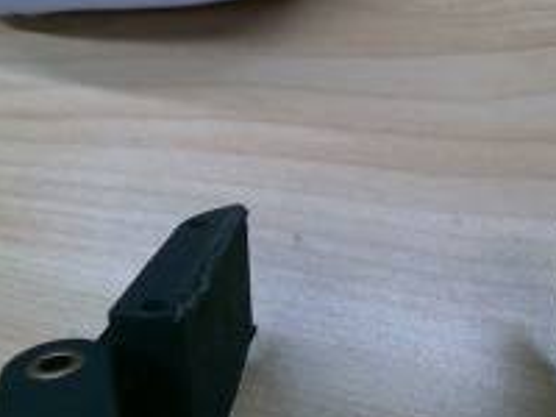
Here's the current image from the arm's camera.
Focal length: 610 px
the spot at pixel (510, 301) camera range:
11 centimetres
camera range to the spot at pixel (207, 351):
7 centimetres
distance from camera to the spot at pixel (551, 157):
13 centimetres
